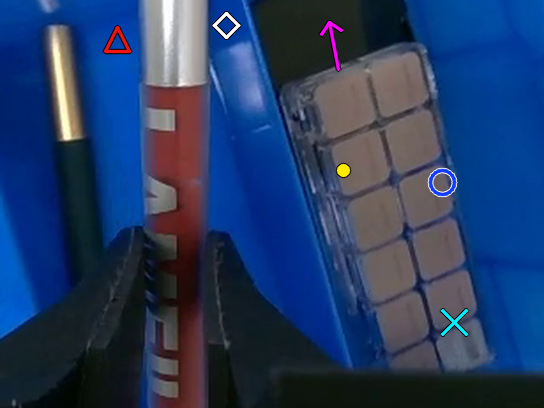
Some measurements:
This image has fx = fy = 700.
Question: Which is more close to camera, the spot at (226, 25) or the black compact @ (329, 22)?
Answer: The spot at (226, 25).

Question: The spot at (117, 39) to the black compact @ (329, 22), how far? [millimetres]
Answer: 76 millimetres.

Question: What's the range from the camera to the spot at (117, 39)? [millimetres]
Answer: 242 millimetres.

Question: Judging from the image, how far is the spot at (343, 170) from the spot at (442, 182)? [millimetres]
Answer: 40 millimetres.

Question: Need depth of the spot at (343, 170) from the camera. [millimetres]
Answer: 238 millimetres.

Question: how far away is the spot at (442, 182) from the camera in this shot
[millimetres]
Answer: 254 millimetres.

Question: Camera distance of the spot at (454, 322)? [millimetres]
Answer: 268 millimetres.

